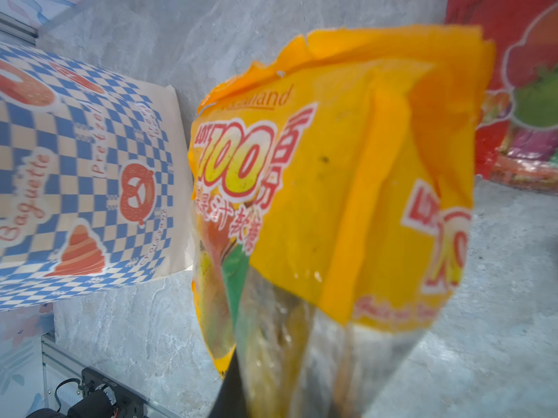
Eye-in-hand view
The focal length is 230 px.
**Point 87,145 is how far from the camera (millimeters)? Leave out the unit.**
191

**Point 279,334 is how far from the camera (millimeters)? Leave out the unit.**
63

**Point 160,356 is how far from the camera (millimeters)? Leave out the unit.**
420

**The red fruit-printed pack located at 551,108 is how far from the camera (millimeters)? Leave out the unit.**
152

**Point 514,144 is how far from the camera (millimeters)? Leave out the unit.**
165

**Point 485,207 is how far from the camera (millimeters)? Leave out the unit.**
218

